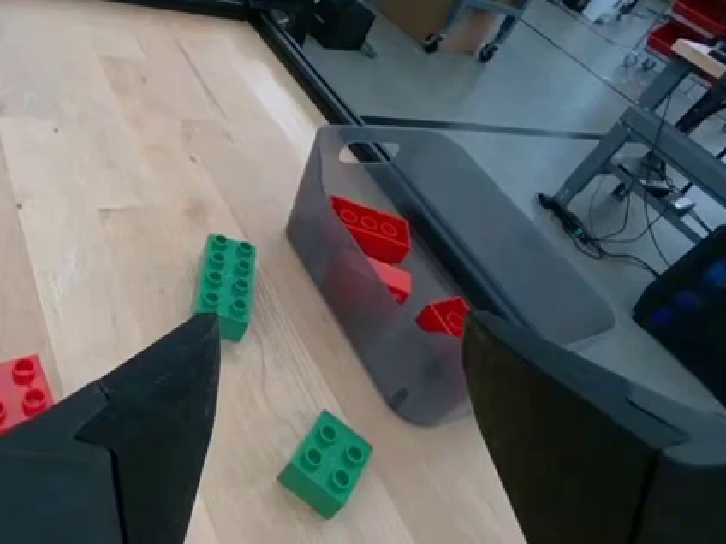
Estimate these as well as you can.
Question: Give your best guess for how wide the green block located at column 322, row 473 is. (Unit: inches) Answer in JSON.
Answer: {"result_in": 1.2}

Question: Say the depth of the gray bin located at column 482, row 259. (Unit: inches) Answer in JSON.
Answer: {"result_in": 16.2}

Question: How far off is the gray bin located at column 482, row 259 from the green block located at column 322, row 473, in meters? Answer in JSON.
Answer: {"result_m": 0.219}

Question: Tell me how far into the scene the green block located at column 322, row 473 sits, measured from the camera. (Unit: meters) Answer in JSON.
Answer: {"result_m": 0.261}

